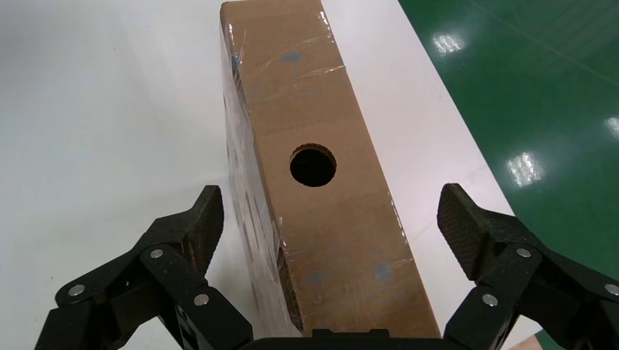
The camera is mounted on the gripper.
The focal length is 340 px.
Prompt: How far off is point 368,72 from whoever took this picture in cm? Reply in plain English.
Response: From the viewpoint of this photo, point 368,72 is 45.5 centimetres away.

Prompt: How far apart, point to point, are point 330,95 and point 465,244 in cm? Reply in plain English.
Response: The straight-line distance between point 330,95 and point 465,244 is 8.0 centimetres.

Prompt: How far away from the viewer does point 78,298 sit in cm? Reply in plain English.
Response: Point 78,298 appears at a camera distance of 8.3 centimetres.

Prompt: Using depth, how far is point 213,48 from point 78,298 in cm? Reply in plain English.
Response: The distance separating point 213,48 and point 78,298 is roughly 39.2 centimetres.

